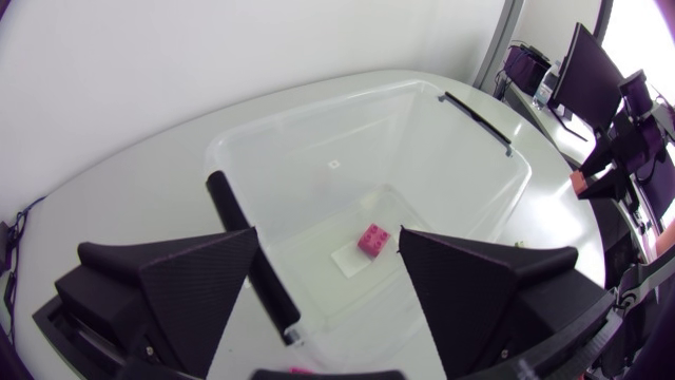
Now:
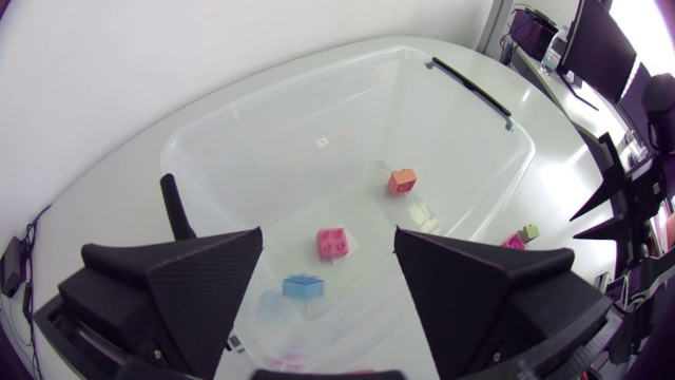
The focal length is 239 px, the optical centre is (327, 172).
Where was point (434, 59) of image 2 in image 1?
[446, 93]
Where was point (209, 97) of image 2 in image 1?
[222, 112]
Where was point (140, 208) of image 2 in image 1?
[147, 212]
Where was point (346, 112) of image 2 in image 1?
[367, 136]
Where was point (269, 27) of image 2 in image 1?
[285, 51]
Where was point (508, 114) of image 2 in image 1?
[509, 142]
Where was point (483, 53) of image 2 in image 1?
[479, 88]
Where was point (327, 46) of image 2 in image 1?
[336, 75]
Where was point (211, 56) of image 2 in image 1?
[228, 71]
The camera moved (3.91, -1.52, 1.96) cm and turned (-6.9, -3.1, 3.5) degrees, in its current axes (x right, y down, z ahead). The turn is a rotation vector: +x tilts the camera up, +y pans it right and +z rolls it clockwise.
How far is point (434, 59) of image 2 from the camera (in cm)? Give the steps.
Same point in image 1: (446, 93)
Lens distortion: too large to triangulate
Depth ≈ 22.2 cm
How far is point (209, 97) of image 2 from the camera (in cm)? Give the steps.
Same point in image 1: (222, 112)
Lens distortion: too large to triangulate
Depth ≈ 45.8 cm
